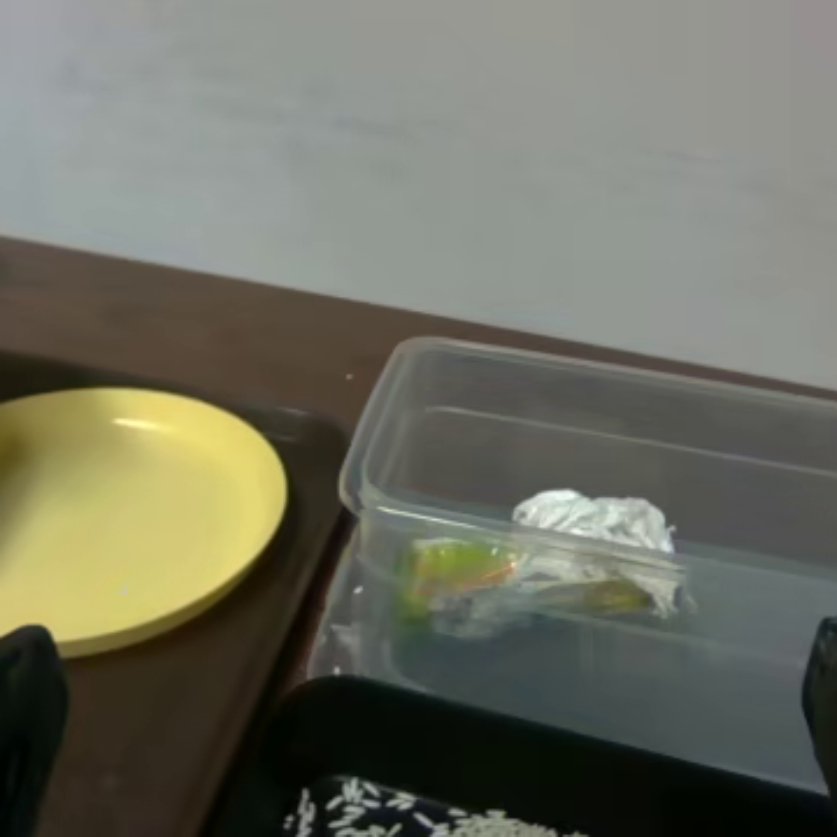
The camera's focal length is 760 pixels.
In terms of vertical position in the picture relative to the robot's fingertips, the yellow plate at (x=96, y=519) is further up.
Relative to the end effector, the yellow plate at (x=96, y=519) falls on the left.
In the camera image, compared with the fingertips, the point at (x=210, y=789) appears lower.
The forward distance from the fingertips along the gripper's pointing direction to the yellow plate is 23.3 cm.
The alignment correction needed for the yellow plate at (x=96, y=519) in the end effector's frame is 15.5 cm left and 12.3 cm down.
